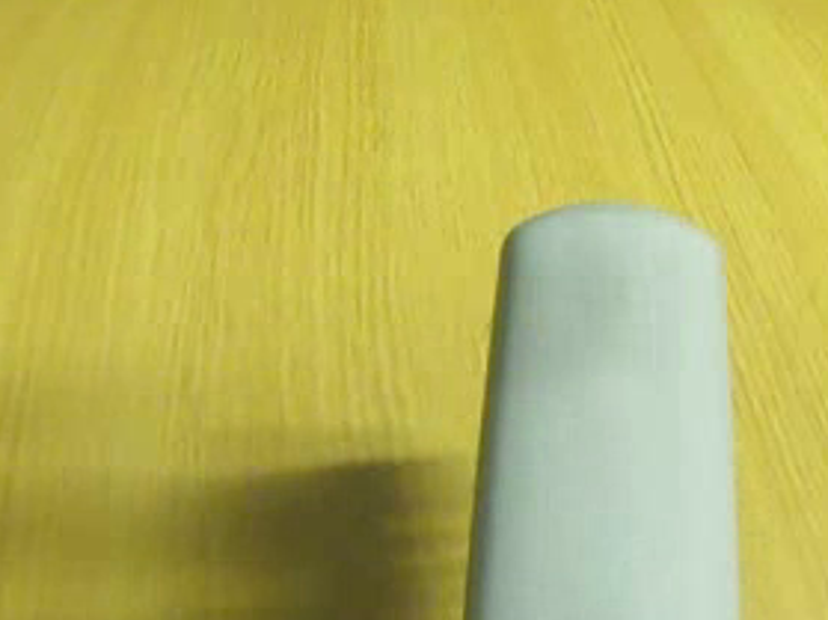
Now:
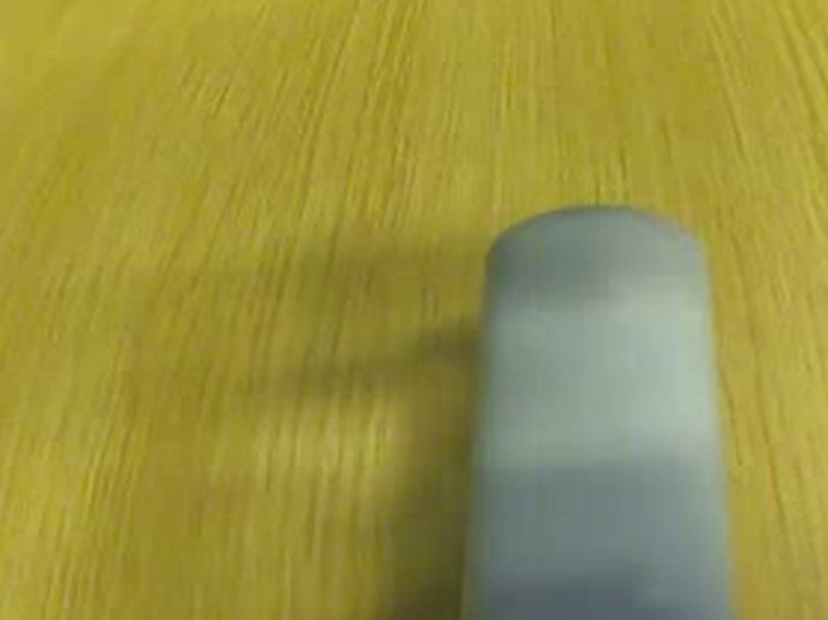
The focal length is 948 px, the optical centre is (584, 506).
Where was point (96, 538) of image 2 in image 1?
[199, 327]
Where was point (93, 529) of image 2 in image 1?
[195, 322]
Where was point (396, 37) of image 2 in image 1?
[361, 43]
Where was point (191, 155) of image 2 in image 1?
[220, 103]
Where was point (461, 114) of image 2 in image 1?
[419, 99]
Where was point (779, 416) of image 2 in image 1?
hidden
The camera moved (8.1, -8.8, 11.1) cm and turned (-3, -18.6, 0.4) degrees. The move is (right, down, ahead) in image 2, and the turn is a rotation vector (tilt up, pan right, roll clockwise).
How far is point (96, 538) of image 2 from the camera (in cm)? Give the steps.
Match in image 1: (199, 327)
Lens distortion: too large to triangulate
Depth by eye ≈ 19.1 cm
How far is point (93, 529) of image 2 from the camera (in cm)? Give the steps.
Match in image 1: (195, 322)
Lens distortion: too large to triangulate
Depth by eye ≈ 19.3 cm
